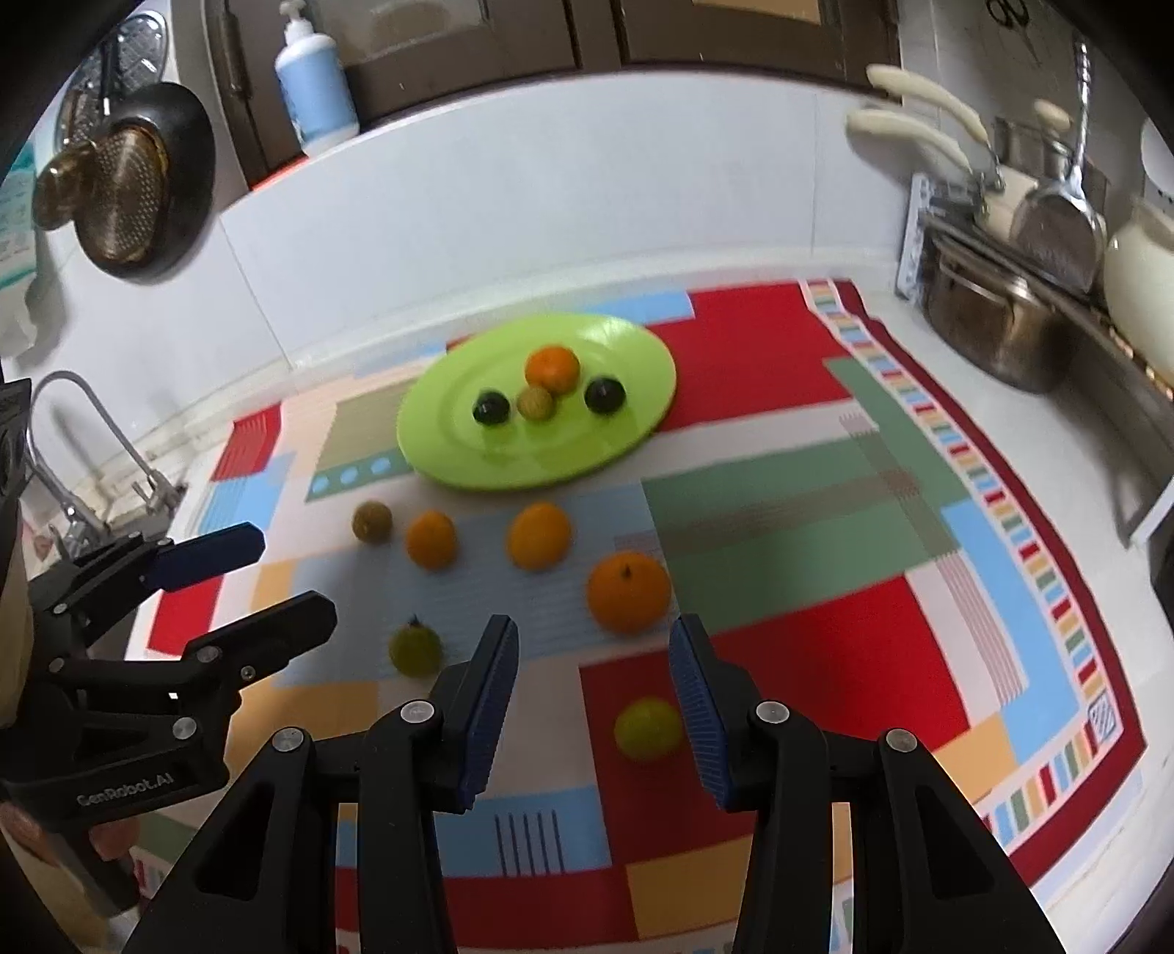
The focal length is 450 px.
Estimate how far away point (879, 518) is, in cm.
23.8
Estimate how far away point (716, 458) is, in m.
0.286
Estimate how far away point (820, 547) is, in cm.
23.2
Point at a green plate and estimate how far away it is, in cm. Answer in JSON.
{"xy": [446, 445], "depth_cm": 31.5}
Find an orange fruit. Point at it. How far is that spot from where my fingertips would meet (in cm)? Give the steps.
Where the fingertips would meet: at (597, 629), depth ~ 12.9 cm
Orange fruit: at (540, 534), depth ~ 23.4 cm
Ahead = object depth - fingertip depth = 23.4 - 12.9 = 10.5 cm
Right of the fingertips ~ -2.9 cm
Down from the fingertips ~ -2.1 cm
Total distance = sqrt(ahead**2 + right**2 + down**2) = sqrt(10.5**2 + (-2.9)**2 + (-2.1)**2) = 11.1 cm
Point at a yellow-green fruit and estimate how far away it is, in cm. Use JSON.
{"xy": [650, 730], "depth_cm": 16.6}
